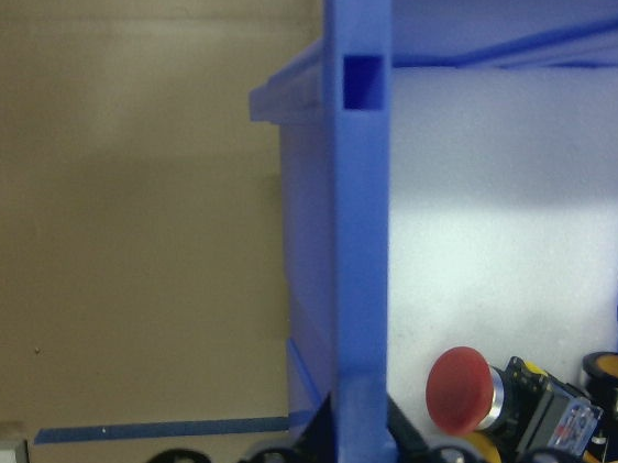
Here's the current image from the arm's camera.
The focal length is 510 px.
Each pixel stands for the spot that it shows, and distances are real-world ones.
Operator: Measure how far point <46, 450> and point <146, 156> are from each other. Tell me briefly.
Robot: Somewhere around 19.4 centimetres.
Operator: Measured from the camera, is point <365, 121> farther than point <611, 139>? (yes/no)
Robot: No
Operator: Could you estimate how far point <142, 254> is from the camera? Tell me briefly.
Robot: Roughly 30.8 centimetres.
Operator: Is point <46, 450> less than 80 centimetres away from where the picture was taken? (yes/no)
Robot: Yes
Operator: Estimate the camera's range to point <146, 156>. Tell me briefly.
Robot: Its depth is about 30.1 centimetres.
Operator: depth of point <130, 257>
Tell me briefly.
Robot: 30.8 centimetres or so.
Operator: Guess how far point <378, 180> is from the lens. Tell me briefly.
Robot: I'd estimate 10.1 centimetres.
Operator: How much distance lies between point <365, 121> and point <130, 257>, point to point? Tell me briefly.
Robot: Best guess: 24.4 centimetres.
